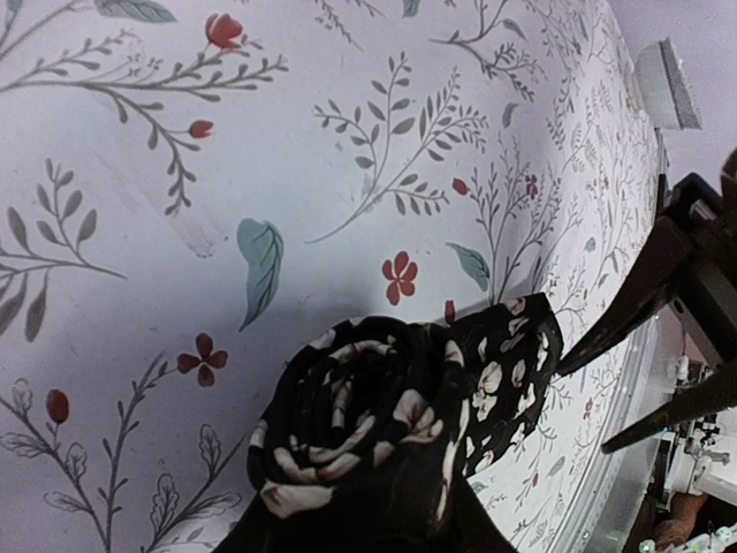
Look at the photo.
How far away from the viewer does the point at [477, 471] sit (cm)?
Roughly 15.0 cm from the viewpoint.
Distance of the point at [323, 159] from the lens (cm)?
Maybe 11.1 cm.
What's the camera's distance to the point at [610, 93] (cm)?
30.9 cm.
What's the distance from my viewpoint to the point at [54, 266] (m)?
The depth is 0.068 m.
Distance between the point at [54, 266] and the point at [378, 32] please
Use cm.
Around 12.5 cm, point to point.
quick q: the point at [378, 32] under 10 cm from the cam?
no
